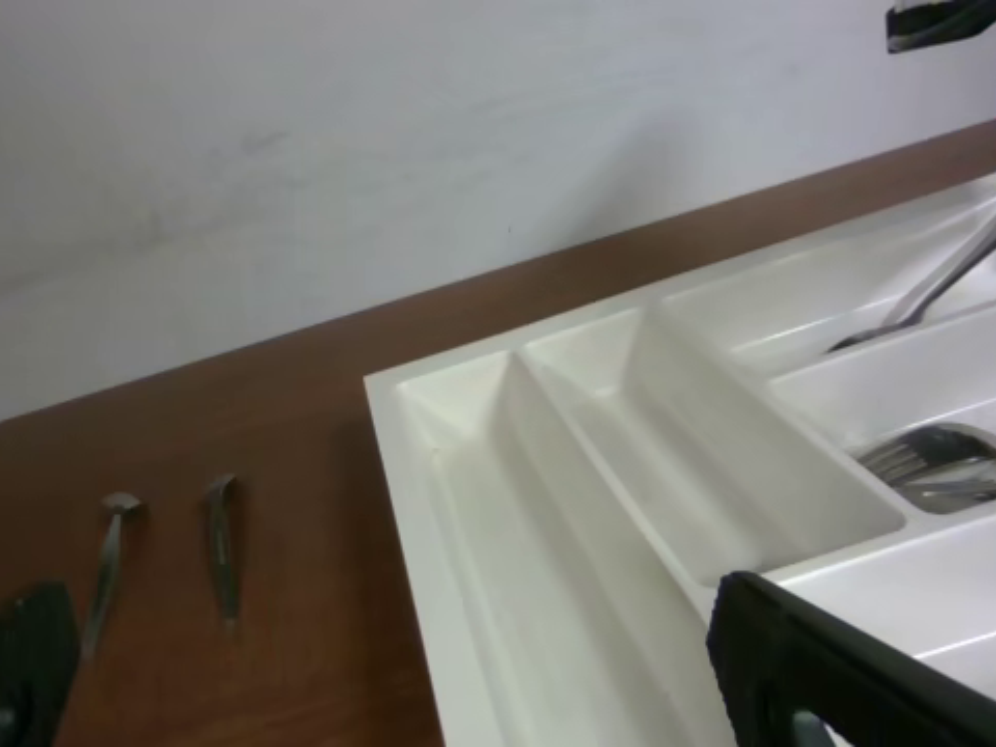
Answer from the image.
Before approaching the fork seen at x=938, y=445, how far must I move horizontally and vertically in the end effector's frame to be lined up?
You'd move 0.241 metres right and 0.086 metres down.
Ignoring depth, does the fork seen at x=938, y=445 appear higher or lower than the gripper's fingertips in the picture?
The fork seen at x=938, y=445 is higher in the picture.
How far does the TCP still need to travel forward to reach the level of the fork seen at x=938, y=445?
0.183 metres ahead.
